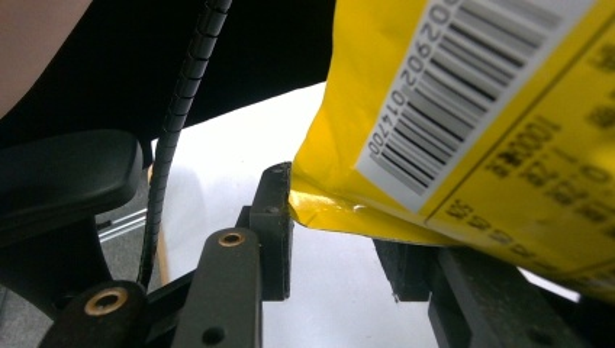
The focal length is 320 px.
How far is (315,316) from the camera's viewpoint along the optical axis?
0.196 metres

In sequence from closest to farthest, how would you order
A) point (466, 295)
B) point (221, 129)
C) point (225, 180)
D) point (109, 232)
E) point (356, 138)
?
point (466, 295) < point (356, 138) < point (225, 180) < point (221, 129) < point (109, 232)

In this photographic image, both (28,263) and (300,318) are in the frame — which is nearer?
(300,318)

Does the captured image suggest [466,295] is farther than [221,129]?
No

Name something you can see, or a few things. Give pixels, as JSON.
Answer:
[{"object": "black cable", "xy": [177, 123]}]

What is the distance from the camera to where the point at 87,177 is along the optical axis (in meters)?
0.221

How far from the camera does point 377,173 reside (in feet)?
0.252

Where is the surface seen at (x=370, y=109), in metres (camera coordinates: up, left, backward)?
(0.014, -0.014, -0.070)

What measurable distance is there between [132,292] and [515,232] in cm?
7.8

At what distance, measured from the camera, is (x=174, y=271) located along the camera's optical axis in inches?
9.20

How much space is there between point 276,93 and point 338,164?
325mm

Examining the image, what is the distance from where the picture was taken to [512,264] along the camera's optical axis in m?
0.061

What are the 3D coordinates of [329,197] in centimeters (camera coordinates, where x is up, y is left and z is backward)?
(-0.7, -0.6, -8.6)

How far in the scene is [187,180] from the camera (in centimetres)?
30.0

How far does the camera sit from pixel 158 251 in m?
0.248

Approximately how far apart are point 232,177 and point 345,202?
217 mm

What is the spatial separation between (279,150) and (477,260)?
0.258 metres

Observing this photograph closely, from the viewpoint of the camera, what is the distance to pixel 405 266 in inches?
3.04
